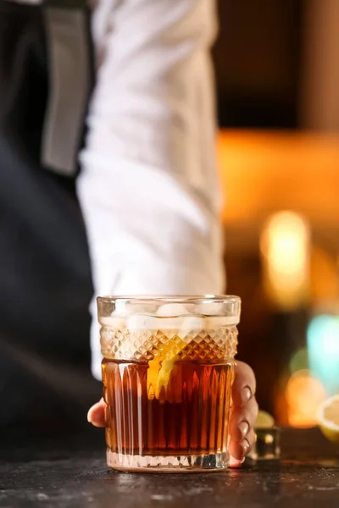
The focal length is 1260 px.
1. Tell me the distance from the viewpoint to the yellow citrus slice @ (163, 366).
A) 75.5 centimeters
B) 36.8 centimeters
A)
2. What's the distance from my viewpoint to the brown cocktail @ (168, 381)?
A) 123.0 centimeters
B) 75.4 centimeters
B)
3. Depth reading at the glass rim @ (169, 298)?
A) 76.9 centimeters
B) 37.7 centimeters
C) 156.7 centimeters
A)
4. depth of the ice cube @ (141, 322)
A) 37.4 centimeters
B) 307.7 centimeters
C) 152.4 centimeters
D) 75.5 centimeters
D)
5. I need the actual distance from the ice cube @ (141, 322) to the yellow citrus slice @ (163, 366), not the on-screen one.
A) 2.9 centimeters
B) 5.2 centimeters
A)
